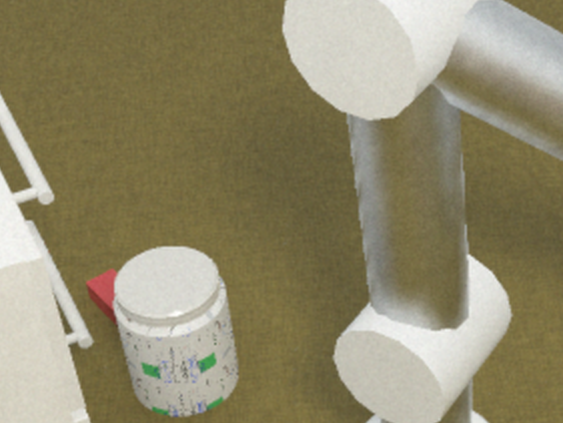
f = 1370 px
> Between the spot at column 529, row 373 and the jar located at column 175, row 331, what's the distance?
About 0.30 metres.
> If I'm looking through this camera, how far away is the jar located at column 175, row 331?
Looks like 1.07 metres.
> Which is farther out, the spot at column 135, row 169 or the spot at column 529, row 373?
the spot at column 135, row 169
> How far does the spot at column 337, row 237 lie from the point of view of this shot?
Looks like 1.30 metres.
> Of the spot at column 253, row 363 and the spot at column 61, row 179, is the latter farther from the camera?
Yep
> How far away does the spot at column 323, row 249 sit from the point where this was shot?
I'd estimate 1.29 metres.
> how far away is the spot at column 487, row 389 from the camera in this shot
Roughly 1.13 metres.
> I want to know how far the spot at column 323, row 249 is from the spot at column 337, row 237.
roughly 0.02 metres
